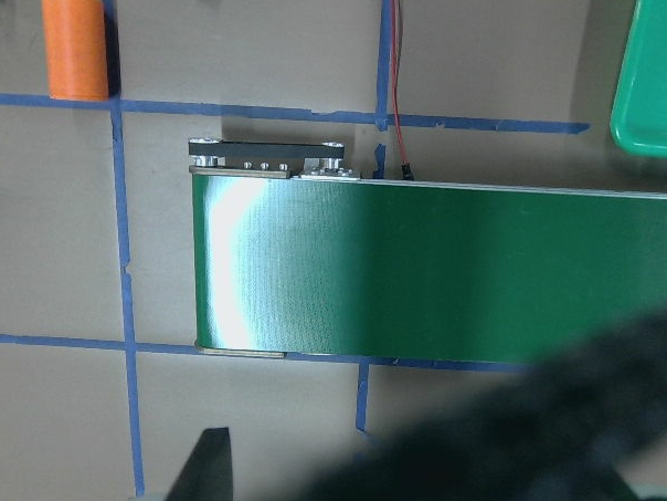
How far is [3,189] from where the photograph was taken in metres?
0.49

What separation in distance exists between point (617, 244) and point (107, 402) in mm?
518

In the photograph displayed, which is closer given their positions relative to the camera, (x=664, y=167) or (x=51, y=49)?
(x=51, y=49)

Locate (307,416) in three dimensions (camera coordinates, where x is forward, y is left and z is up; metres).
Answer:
(0.543, 0.027, -0.176)

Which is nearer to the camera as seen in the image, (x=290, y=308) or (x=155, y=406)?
(x=290, y=308)

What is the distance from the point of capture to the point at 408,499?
0.679 ft

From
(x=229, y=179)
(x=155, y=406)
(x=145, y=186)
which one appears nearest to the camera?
(x=229, y=179)

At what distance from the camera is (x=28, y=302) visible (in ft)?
1.71

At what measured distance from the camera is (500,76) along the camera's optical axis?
44.5 centimetres

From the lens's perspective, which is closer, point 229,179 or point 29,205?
point 229,179

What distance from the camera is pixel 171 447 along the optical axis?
0.56 meters

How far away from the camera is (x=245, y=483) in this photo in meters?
0.57

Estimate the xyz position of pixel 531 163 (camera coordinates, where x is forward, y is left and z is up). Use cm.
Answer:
(46.4, -18.1, 8.0)

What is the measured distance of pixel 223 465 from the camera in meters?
0.14

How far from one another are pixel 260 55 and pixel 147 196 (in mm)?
167

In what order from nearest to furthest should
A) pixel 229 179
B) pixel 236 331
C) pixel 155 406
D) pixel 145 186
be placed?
pixel 229 179
pixel 236 331
pixel 145 186
pixel 155 406

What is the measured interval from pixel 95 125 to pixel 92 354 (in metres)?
0.23

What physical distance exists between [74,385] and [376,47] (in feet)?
1.50

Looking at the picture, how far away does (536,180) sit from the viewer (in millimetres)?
468

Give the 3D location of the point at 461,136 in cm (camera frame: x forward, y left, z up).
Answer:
(46.0, -11.5, 10.3)

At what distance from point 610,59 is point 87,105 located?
46.4 cm

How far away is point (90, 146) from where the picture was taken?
47.8 centimetres

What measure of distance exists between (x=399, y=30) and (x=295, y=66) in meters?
0.10
